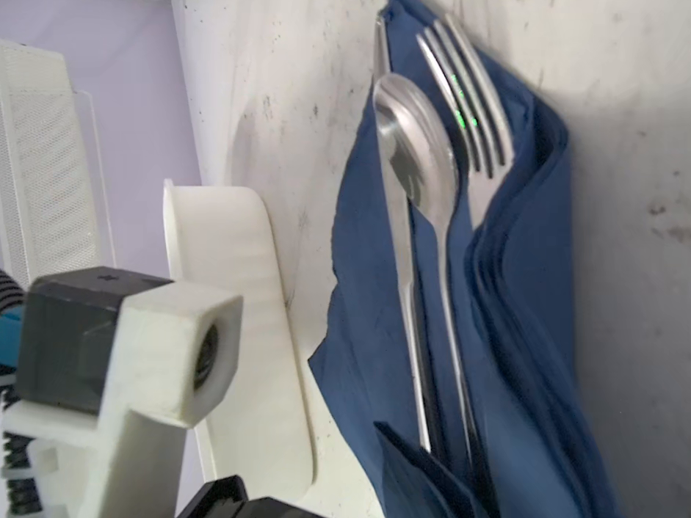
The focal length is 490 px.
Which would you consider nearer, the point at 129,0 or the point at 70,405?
the point at 70,405

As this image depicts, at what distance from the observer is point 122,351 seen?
13.1 centimetres

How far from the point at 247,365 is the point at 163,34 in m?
0.594

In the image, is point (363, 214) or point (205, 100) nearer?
point (363, 214)

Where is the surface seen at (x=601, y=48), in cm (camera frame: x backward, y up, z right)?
(-9.6, 4.2, 5.4)

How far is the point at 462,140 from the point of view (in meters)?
0.141

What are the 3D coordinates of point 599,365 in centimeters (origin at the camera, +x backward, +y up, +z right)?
(-10.9, -2.4, 6.0)

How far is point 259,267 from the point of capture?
370mm

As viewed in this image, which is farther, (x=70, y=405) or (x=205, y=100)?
(x=205, y=100)

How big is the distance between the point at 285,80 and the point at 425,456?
0.225 m

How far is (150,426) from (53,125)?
556 mm

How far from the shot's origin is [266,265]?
373 mm

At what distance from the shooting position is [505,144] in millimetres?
122

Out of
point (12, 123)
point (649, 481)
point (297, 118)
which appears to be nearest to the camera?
point (649, 481)

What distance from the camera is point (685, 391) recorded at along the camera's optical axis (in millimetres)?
90

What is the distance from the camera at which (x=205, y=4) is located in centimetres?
50.7

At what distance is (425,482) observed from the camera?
0.491ft

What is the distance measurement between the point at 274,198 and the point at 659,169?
29.9 centimetres

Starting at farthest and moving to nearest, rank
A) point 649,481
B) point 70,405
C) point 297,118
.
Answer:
point 297,118 → point 70,405 → point 649,481

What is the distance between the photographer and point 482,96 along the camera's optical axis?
4.98 inches

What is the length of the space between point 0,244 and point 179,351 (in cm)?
66.7

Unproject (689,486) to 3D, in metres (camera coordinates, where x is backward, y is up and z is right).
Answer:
(-0.092, -0.044, 0.070)

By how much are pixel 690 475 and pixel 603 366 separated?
0.026 metres
